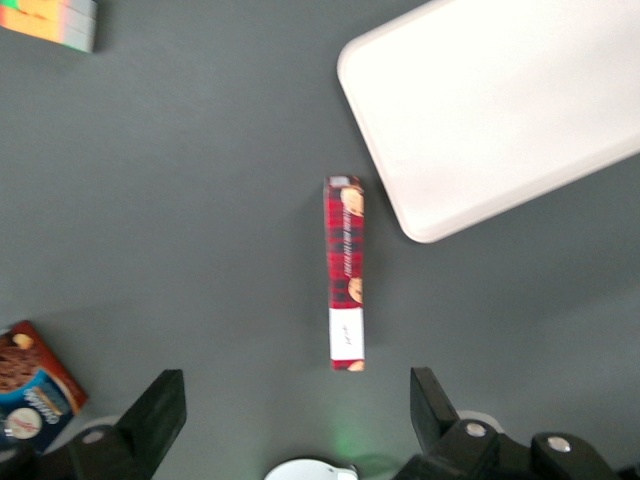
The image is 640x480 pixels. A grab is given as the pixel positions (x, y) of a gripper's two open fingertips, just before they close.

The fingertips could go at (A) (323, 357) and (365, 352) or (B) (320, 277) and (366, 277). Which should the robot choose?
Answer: B

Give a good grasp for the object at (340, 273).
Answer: [[320, 278], [366, 276]]

